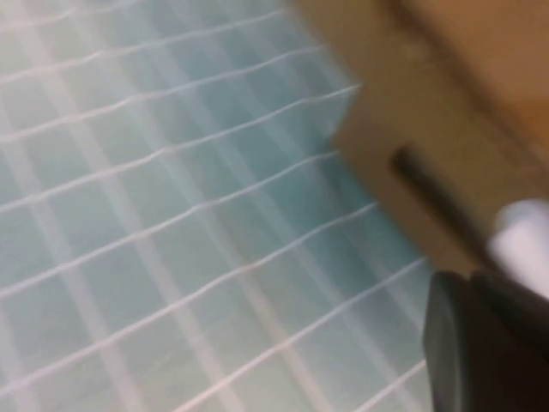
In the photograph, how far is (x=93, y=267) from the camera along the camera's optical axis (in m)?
0.298

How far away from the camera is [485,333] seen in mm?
86

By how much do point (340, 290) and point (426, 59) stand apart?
145 millimetres

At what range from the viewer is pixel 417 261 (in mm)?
348

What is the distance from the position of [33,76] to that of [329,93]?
230mm

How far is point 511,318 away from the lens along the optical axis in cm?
9.3

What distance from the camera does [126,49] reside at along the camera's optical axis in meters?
0.423

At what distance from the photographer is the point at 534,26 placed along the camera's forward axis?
23.2 centimetres

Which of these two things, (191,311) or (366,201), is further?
(366,201)

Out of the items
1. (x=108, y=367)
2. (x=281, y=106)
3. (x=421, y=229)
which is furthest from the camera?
(x=281, y=106)

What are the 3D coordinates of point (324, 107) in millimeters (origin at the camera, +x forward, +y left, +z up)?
(428, -47, 86)

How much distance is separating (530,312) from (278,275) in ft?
0.769

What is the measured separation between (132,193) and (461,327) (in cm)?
27.8

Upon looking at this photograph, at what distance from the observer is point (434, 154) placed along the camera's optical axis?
0.960ft

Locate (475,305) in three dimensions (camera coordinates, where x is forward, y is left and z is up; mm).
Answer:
(96, -38, -17)

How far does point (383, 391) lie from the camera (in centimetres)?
29.1

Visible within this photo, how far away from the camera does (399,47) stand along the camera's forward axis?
0.286 m

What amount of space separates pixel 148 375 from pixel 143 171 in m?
0.140

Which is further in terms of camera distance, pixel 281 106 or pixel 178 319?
pixel 281 106

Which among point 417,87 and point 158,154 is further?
point 158,154

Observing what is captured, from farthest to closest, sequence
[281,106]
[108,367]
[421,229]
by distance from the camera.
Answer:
[281,106] → [421,229] → [108,367]

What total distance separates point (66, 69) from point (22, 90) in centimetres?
4.1

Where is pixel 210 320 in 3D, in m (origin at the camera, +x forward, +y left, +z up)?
(0.296, 0.033, -0.062)
